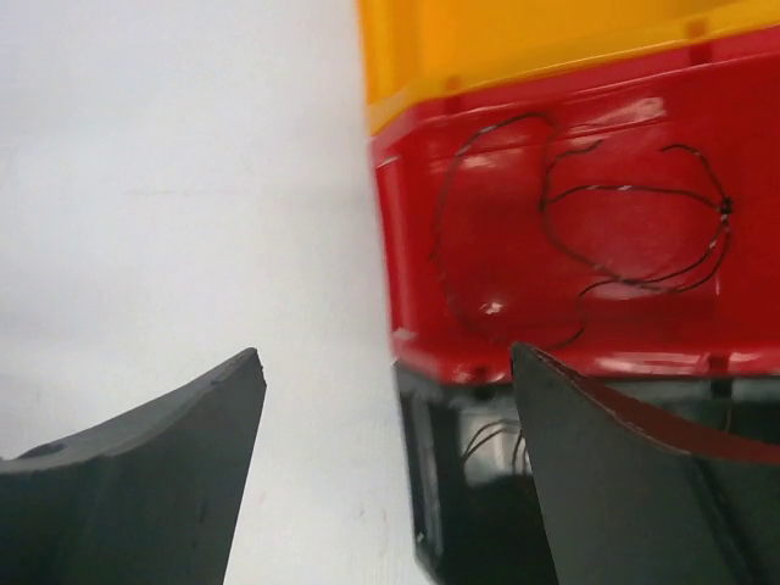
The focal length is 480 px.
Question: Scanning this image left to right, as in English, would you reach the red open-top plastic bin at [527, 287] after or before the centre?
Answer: after

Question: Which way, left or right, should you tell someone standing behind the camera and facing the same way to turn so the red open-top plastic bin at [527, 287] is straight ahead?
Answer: right

